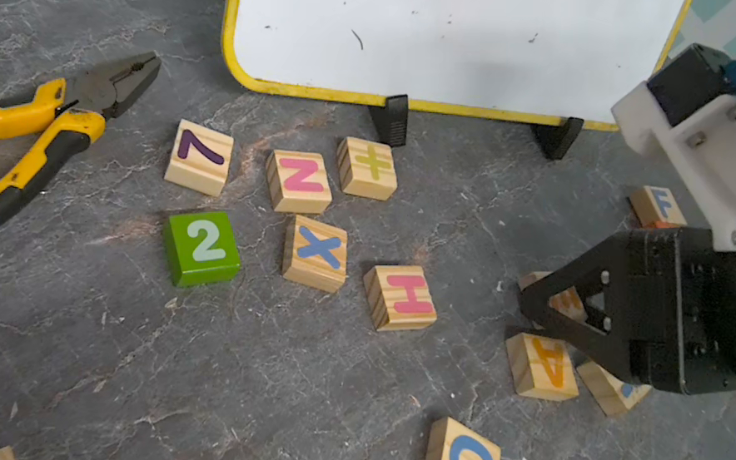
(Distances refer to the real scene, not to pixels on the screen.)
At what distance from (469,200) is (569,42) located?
0.401ft

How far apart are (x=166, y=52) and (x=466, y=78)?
18.9 cm

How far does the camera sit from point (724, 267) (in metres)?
0.283

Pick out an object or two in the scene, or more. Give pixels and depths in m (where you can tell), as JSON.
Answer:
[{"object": "blue letter", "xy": [611, 388]}, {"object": "block", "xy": [540, 367], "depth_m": 0.325}]

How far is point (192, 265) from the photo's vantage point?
24.2 centimetres

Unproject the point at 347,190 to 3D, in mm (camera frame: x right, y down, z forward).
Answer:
(-14, -22, 329)

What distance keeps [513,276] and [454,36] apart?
14.2cm

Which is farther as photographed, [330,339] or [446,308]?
[446,308]

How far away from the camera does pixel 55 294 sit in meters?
0.216

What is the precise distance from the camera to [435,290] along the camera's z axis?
0.333 m

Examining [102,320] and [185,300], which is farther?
[185,300]

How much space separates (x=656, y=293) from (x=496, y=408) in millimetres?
91

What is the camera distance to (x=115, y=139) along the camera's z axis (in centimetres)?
26.6

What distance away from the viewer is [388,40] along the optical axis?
333 mm

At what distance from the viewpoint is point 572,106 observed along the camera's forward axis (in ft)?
1.448

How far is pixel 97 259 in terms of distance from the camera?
0.234 metres

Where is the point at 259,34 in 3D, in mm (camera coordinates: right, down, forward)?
(-58, -96, 286)

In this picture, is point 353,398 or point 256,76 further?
point 256,76
